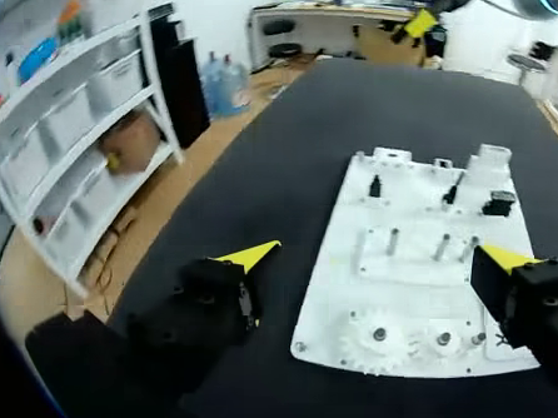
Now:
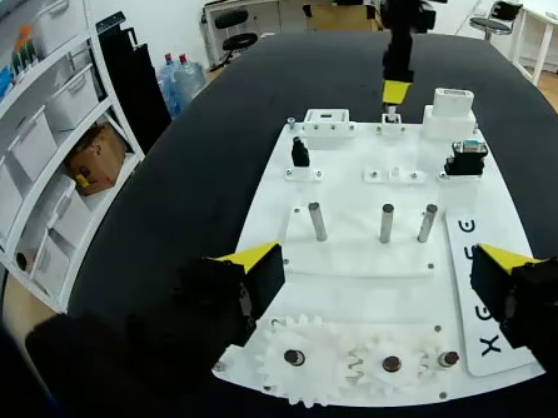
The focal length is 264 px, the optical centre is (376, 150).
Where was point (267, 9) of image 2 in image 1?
[314, 21]
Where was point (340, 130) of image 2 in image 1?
[403, 169]
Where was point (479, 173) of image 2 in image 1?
[507, 215]
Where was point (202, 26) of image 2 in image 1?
[247, 29]
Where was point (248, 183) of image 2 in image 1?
[325, 203]
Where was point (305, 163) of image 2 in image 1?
[377, 194]
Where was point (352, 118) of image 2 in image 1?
[413, 159]
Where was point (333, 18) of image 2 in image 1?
[380, 42]
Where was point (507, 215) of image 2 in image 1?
[524, 250]
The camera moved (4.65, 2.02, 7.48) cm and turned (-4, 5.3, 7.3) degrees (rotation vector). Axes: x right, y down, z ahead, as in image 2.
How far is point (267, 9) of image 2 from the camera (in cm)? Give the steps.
Same point in image 1: (314, 21)
Lens distortion: too large to triangulate
Depth ≈ 254.8 cm
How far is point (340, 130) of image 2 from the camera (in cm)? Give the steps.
Same point in image 1: (403, 169)
Lens distortion: small
Without the rotation = (403, 169) rotated by (4, -5.3, -7.3) degrees = (380, 149)
Disparity in x = 380 − 340 = 40 px
Pixels from centre = 380 − 376 = 4 px
Depth = (focal length × move right − pixels from centre × move ahead) / disparity = (264 × 4.65 − 4 × 7.48) / 40 = (1227.6 − 29.92) / 40 = 1197.68 / 40 = 29.9 cm
